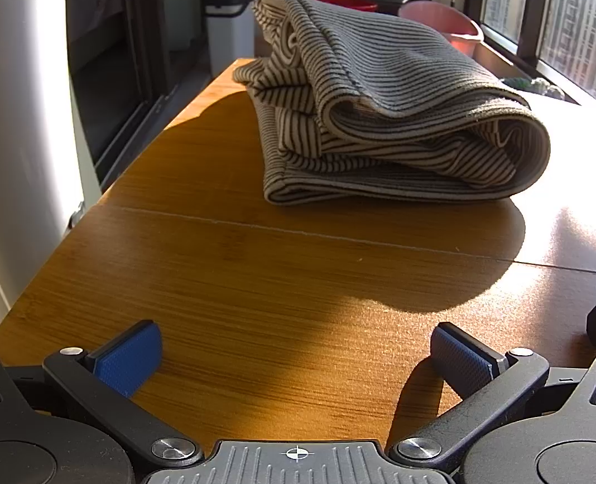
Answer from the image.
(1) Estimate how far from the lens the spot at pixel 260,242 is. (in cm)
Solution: The z-distance from the camera to the spot at pixel 260,242 is 20.0 centimeters.
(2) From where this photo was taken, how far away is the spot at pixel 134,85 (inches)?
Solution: From where the picture was taken, the spot at pixel 134,85 is about 64.2 inches away.
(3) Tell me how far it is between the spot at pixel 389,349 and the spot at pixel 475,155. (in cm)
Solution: A string stretched from the spot at pixel 389,349 to the spot at pixel 475,155 would measure 12.5 centimeters.
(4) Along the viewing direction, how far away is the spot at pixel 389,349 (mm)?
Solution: From where the picture was taken, the spot at pixel 389,349 is about 155 millimeters away.
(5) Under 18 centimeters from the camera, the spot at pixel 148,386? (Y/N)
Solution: Y.
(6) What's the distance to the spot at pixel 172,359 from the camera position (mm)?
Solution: From where the picture was taken, the spot at pixel 172,359 is about 149 millimeters away.
